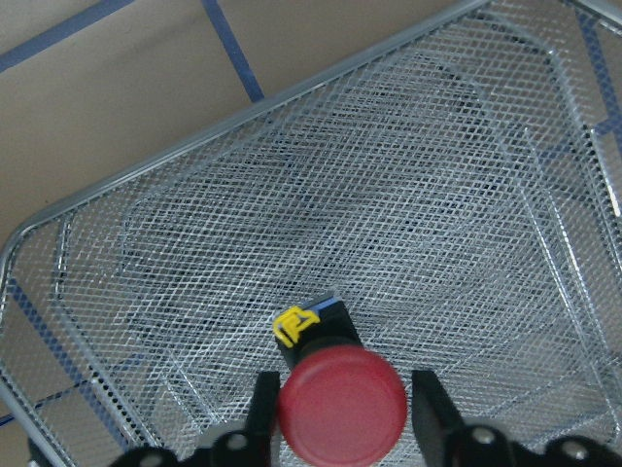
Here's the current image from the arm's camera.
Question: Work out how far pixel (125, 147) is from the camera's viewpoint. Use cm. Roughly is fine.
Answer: The distance from the camera to pixel (125, 147) is 32 cm.

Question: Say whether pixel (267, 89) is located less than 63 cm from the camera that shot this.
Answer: yes

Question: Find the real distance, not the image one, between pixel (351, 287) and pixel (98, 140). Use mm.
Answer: The actual distance between pixel (351, 287) and pixel (98, 140) is close to 209 mm.

